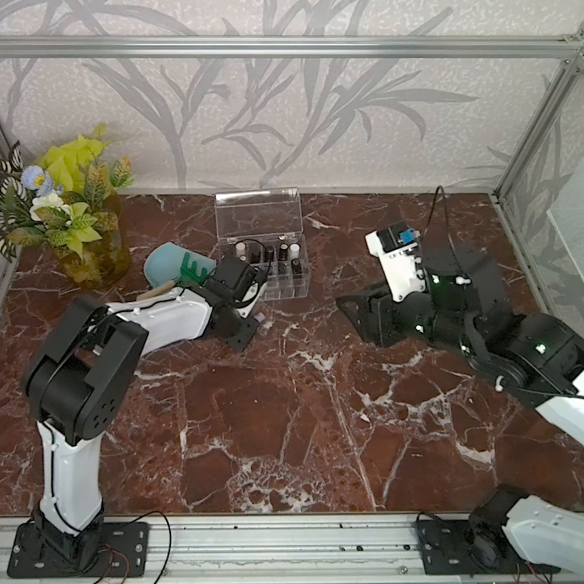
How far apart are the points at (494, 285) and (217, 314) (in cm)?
37.4
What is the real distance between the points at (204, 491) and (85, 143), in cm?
63.9
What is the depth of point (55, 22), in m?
0.945
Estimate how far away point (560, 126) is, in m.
1.073
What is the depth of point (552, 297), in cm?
109.2
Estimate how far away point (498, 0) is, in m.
0.924
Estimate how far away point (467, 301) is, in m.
0.511
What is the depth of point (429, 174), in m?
1.247
